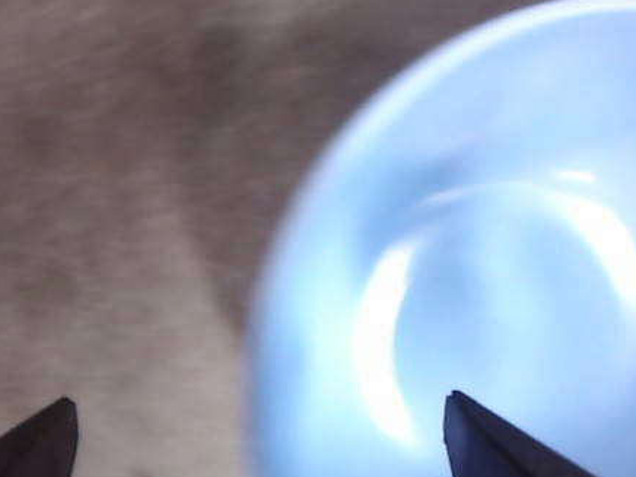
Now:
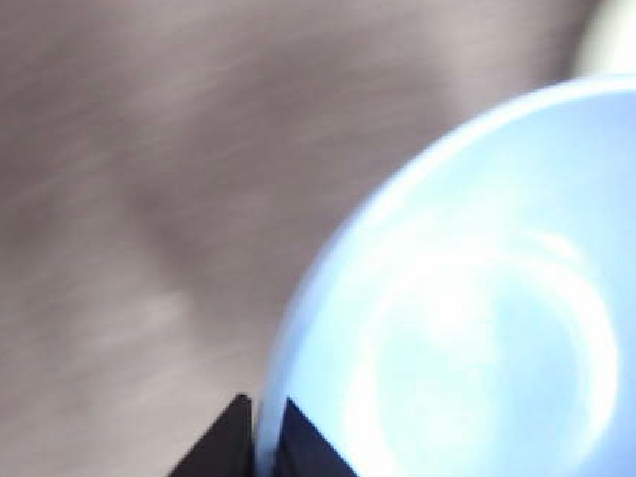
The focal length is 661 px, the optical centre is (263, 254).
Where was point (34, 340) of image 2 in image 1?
[238, 238]
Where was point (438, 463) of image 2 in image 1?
out of view
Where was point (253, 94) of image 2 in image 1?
out of view
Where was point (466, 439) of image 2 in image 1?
out of view
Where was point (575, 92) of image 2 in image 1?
moved
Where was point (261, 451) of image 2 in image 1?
on the gripper
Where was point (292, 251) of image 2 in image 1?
hidden
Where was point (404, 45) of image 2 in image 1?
out of view
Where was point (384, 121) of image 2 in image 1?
out of view
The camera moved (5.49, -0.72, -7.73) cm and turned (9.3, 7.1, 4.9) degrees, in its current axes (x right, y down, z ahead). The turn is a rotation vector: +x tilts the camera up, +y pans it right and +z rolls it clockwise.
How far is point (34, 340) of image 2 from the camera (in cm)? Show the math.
Same point in image 1: (238, 238)
Lens distortion: small
With the camera's turn undone = (238, 238) rotated by (-9.3, -7.1, -4.9) degrees = (158, 352)
Shift in x = 158 - 34 = 124 px
Pixels from centre = 158 - 263 = -105 px
Depth = (focal length * move right - pixels from centre * move ahead) / shift = (661 * 5.49 - (-105) * (-7.73)) / 124 = (3628.89 - 811.65) / 124 = 2817.24 / 124 = 22.7 cm
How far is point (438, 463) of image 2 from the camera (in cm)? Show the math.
Same point in image 1: out of view, so can't triangulate
Depth ~ 15.1 cm
